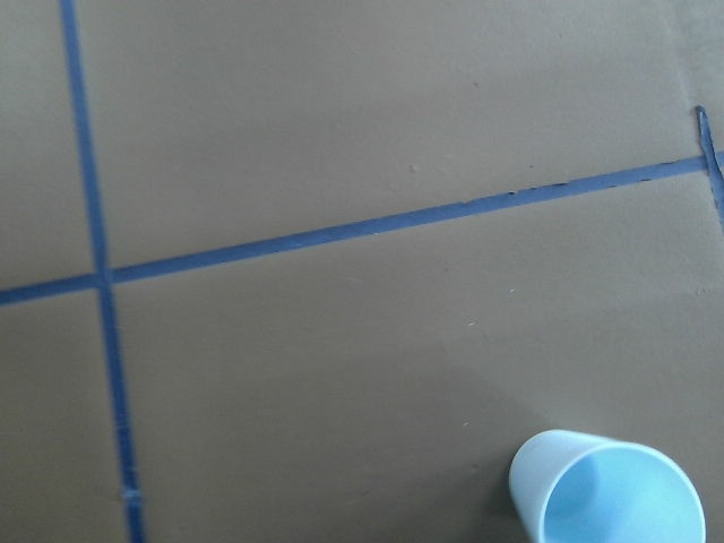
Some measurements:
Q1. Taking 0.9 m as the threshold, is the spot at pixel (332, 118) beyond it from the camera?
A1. No.

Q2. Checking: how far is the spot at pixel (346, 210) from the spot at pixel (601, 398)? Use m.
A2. 0.201

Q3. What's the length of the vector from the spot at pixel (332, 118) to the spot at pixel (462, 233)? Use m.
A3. 0.115

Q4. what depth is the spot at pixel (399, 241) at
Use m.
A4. 0.341

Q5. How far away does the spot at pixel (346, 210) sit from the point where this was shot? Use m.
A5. 0.343

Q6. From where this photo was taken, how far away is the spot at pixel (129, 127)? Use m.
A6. 0.347

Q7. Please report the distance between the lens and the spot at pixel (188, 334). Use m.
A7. 0.332

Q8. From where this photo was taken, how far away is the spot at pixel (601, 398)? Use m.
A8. 0.331

